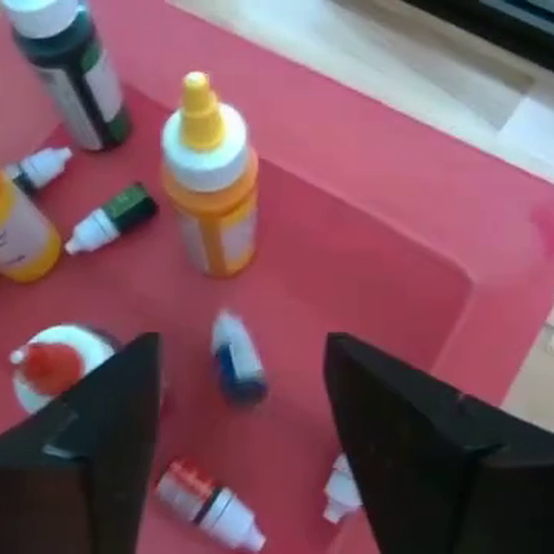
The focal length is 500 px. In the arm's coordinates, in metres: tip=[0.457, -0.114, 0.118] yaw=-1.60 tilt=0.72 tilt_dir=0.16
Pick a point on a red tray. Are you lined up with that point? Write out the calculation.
Red tray: at (517, 231)
Where the gripper would land if lowered straight down: (275, 410)
Error right in the image ~ 0.104 m
Error up in the image ~ 0.069 m
Image right, in the arm's axes = (cos(yaw), sin(yaw)) = (cos(-1.60), sin(-1.60)) = (-0.029, -1.000)
Image up, in the arm's axes = (-sin(yaw), cos(yaw)) = (1.000, -0.029)
Move = error right * image right + error up * image up = 0.104 * (-0.029, -1.000) + 0.069 * (1.000, -0.029) = (0.066, -0.106) m
New position = tip + move = (0.457, -0.114) + (0.066, -0.106) = (0.523, -0.220) m
Distance to move = sqrt(0.066**2 + (-0.106)**2) = 0.125 m
Lined up (within 0.02 m)? 0.125 >= 0.02, so no
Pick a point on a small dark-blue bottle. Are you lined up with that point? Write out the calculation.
Small dark-blue bottle: at (237, 362)
Where the gripper would land if lowered straight down: (275, 410)
Error right in the image ~ -0.015 m
Error up in the image ~ 0.020 m
Image right, in the arm's axes = (cos(yaw), sin(yaw)) = (cos(-1.60), sin(-1.60)) = (-0.029, -1.000)
Image up, in the arm's axes = (-sin(yaw), cos(yaw)) = (1.000, -0.029)
Move = error right * image right + error up * image up = -0.015 * (-0.029, -1.000) + 0.020 * (1.000, -0.029) = (0.020, 0.014) m
New position = tip + move = (0.457, -0.114) + (0.020, 0.014) = (0.477, -0.100) m
Distance to move = sqrt(0.020**2 + 0.014**2) = 0.024 m
Lined up (within 0.02 m)? 0.024 >= 0.02, so no
